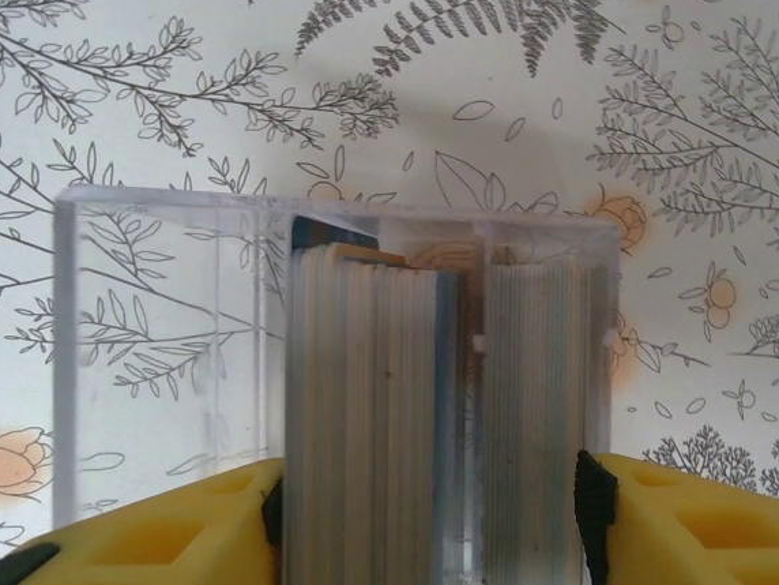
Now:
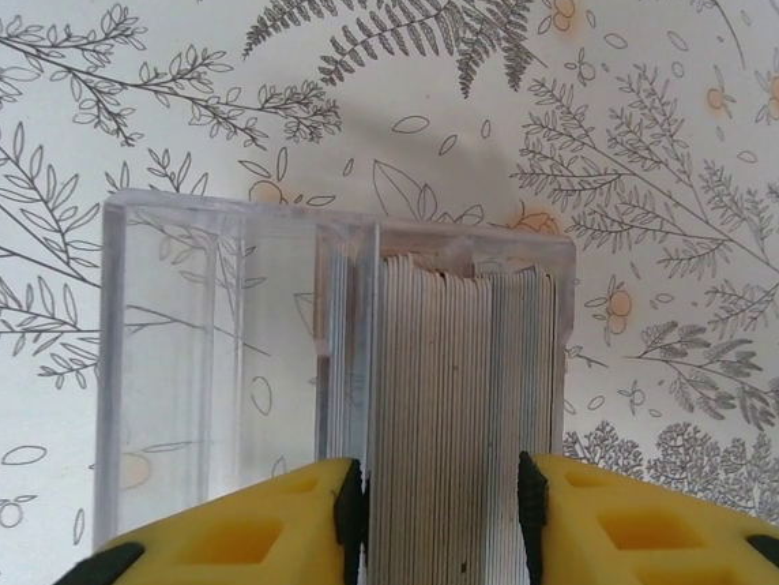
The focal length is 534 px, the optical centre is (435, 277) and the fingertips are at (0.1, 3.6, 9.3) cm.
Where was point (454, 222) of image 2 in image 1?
[522, 212]
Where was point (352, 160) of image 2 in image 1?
[412, 153]
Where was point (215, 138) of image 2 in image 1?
[272, 142]
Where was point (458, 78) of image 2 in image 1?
[523, 55]
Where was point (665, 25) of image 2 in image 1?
out of view
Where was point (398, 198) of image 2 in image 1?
[462, 190]
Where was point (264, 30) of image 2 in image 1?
[316, 26]
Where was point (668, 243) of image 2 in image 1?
out of view
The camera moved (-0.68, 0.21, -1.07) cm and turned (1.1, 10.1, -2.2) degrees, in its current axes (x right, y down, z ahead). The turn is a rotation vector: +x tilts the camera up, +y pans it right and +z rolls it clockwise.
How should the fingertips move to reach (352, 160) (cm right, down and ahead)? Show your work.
Match in image 1: (412, 153)
Lens distortion: small
Without the rotation = (412, 153) rotated by (-1.1, -10.1, 2.2) degrees = (321, 158)
Parallax in x = 321 - 352 = -31 px
Pixels from centre = 321 - 435 = -114 px
Depth = (focal length * move right - pixels from centre * move ahead) / parallax = (534 * (-0.68) - (-114) * (-1.07)) / (-31) = (-363.12 - 121.98) / (-31) = -485.1 / (-31) = 15.6 cm
Right of the camera = (x - centre x) * depth / focal length = (352 - 435) * 15.6 / 534 = -2.4 cm
Down from the camera = (y - centre y) * depth / focal length = (160 - 277) * 15.6 / 534 = -3.4 cm
From the fingertips = (right, down, depth) - fingertips = (-2.4, -3.4, 15.6) - (0.1, 3.6, 9.3) = (-2.5, -7.0, 6.3) cm
Would the fingertips close on that exact spot? no
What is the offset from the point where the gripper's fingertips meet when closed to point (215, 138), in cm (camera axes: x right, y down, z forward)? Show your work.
Match in image 1: (272, 142)
Lens distortion: small
Without the rotation = (272, 142) rotated by (-1.1, -10.1, 2.2) degrees = (169, 135)
Parallax in x = 169 - 215 = -46 px
Pixels from centre = 169 - 435 = -266 px
Depth = (focal length * move right - pixels from centre * move ahead) / parallax = (534 * (-0.68) - (-266) * (-1.07)) / (-46) = (-363.12 - 284.62) / (-46) = -647.74 / (-46) = 14.1 cm
Right of the camera = (x - centre x) * depth / focal length = (215 - 435) * 14.1 / 534 = -5.8 cm
Down from the camera = (y - centre y) * depth / focal length = (138 - 277) * 14.1 / 534 = -3.7 cm
From the fingertips = (right, down, depth) - fingertips = (-5.8, -3.7, 14.1) - (0.1, 3.6, 9.3) = (-5.9, -7.3, 4.8) cm
Would the fingertips close on that exact spot? no
